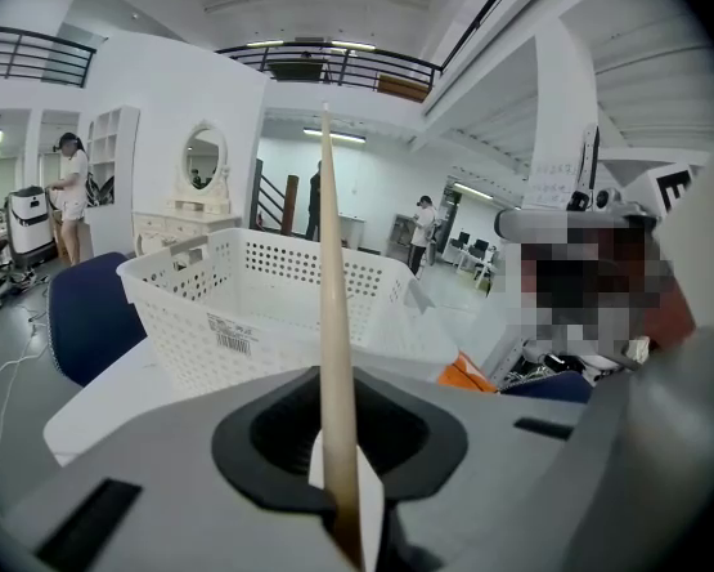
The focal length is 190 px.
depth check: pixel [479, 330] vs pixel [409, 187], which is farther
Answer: pixel [409, 187]
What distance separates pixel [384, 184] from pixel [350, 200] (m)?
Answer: 0.81
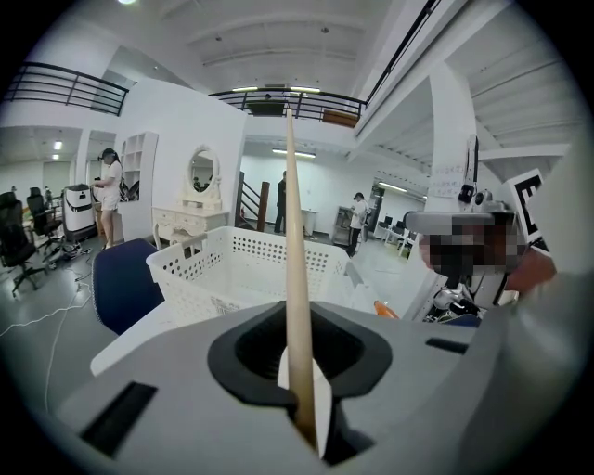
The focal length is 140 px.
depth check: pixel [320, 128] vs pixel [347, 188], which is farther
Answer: pixel [347, 188]
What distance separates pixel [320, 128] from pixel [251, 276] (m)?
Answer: 3.38
